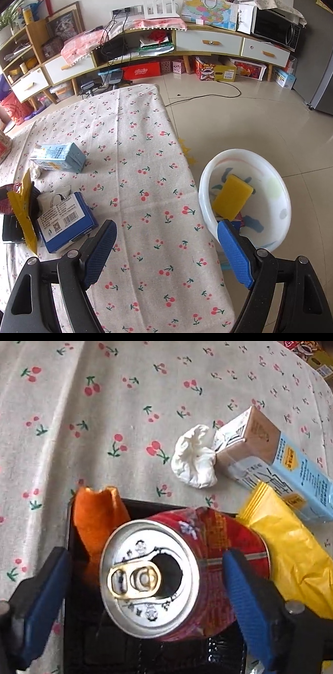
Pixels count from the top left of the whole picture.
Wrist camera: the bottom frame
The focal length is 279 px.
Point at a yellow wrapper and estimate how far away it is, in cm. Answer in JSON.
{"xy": [296, 556], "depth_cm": 14.0}
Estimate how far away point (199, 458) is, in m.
0.186
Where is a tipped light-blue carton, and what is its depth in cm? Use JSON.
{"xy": [288, 465], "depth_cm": 17.7}
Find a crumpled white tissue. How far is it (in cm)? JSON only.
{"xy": [192, 461], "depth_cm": 18.7}
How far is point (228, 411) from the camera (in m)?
0.235
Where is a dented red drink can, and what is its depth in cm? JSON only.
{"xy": [157, 573], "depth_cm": 9.1}
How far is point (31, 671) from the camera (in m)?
0.118
